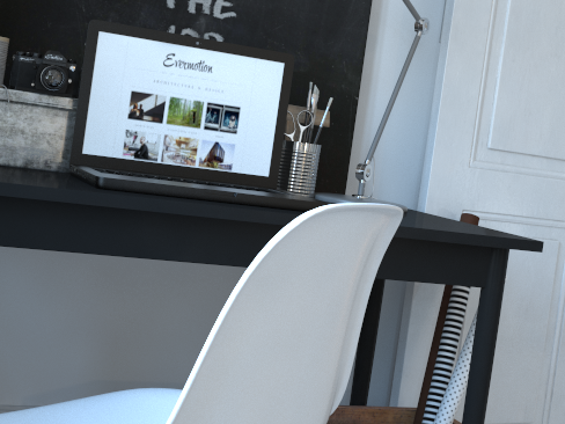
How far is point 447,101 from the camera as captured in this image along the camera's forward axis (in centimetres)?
259

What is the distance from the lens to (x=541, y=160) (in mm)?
2781

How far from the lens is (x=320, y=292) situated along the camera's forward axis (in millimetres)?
1299

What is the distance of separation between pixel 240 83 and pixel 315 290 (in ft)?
3.17

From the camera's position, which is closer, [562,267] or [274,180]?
[274,180]

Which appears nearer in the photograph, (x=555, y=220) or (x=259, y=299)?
(x=259, y=299)

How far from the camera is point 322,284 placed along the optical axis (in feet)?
4.25

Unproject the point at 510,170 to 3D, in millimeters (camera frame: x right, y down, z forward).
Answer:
(610, -110, 2723)

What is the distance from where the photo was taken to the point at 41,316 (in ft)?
8.11

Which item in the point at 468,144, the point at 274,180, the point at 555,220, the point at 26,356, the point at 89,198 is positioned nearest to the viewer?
the point at 89,198

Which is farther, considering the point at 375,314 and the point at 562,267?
the point at 562,267

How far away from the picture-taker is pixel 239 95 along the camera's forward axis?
2.18m

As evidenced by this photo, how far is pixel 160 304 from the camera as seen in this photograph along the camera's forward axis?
257 cm

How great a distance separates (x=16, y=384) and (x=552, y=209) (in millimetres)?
1472

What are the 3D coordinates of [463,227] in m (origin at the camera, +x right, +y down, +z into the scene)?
(0.37, 0.03, 2.11)

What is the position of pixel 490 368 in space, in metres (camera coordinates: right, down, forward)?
(0.42, 0.31, 2.06)

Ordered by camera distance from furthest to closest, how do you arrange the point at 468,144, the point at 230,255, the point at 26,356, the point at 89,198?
1. the point at 468,144
2. the point at 26,356
3. the point at 230,255
4. the point at 89,198

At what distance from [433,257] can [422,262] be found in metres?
0.03

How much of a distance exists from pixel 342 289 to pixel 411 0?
1.55m

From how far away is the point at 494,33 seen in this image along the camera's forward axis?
104 inches

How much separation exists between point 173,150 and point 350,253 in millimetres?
898

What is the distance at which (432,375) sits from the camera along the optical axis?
8.19 feet

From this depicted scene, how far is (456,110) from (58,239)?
1.23 meters
